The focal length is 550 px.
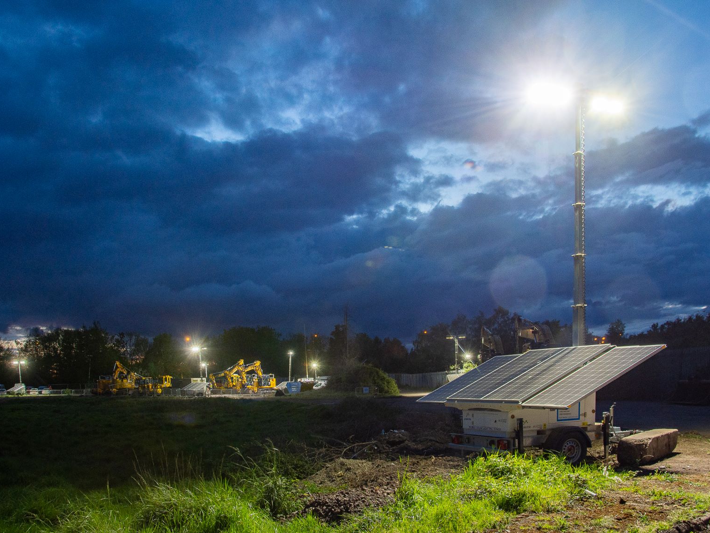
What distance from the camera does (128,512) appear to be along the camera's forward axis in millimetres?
9946

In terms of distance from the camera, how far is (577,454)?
11235 millimetres

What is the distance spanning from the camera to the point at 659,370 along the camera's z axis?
37426 mm

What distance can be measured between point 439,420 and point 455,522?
52.6ft

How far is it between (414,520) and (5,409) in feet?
143

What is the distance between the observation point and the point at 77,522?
8.63 m

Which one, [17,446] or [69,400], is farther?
[69,400]

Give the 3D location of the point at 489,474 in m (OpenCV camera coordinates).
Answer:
(2.03, 3.16, 8.48)

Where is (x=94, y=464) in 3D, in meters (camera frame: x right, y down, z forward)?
(-9.21, 6.99, 19.28)

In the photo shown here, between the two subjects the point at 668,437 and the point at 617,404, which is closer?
the point at 668,437

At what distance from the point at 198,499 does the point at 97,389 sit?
6542cm

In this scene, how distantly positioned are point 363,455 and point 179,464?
6754 mm

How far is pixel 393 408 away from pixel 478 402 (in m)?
18.2

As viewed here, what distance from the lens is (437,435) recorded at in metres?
17.0

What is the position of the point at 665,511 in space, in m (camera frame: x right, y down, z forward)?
(3.51, 2.78, 6.41)

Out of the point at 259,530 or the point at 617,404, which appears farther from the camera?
the point at 617,404

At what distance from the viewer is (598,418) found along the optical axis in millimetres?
21278

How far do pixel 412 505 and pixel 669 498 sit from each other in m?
3.24

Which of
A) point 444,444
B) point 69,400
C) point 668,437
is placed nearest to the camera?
point 668,437

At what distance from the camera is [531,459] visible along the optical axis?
966 centimetres

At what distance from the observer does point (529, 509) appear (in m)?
6.72

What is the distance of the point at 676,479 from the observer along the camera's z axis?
8.70m

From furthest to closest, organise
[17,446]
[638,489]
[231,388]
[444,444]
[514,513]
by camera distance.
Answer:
[231,388]
[17,446]
[444,444]
[638,489]
[514,513]
